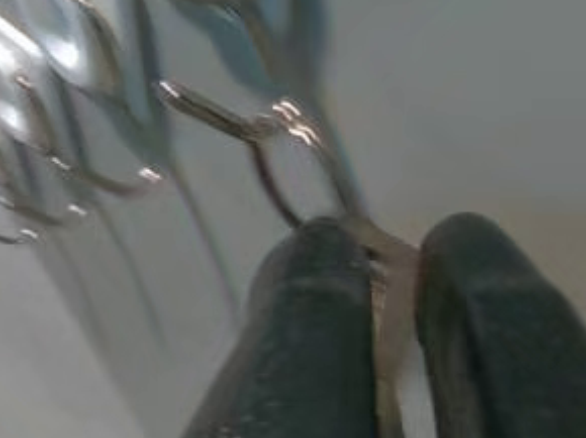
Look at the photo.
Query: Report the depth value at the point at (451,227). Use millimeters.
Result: Roughly 97 mm
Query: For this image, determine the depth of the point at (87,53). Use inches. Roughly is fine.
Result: Roughly 7 in
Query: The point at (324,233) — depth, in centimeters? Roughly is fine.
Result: Roughly 9 cm
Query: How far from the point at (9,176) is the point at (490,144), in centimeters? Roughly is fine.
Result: Roughly 23 cm
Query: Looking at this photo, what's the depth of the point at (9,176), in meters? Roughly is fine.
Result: Roughly 0.30 m
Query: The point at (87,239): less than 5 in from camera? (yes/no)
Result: No
